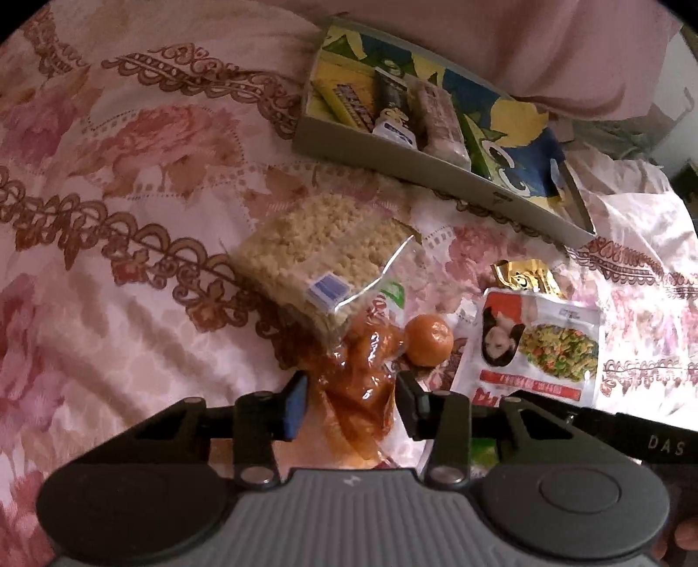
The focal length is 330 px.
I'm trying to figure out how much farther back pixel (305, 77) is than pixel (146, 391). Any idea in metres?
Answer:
0.129
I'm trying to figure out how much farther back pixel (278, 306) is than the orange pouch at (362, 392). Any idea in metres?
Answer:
0.026
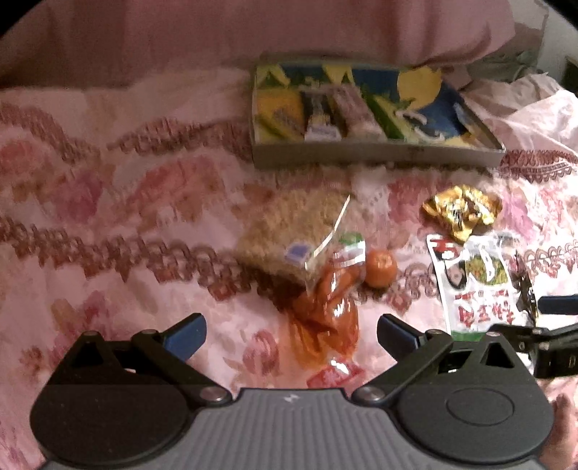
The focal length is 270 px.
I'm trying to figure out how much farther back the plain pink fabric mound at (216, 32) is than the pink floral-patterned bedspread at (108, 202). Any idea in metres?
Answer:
0.160
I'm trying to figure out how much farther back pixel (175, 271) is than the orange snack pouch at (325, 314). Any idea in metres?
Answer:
0.035
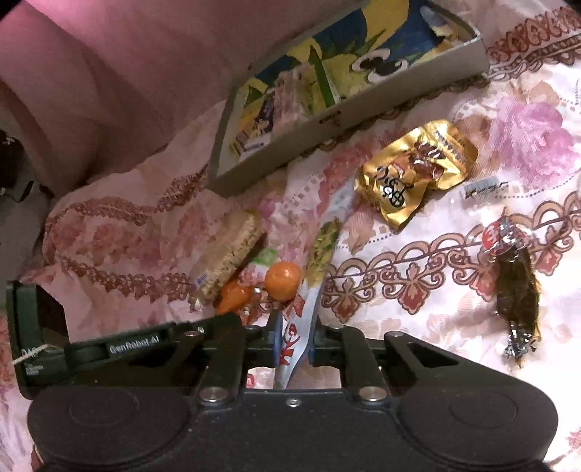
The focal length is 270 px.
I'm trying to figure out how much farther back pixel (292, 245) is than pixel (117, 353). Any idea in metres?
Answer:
0.123
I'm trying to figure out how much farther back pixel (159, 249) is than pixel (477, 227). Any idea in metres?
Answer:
0.314
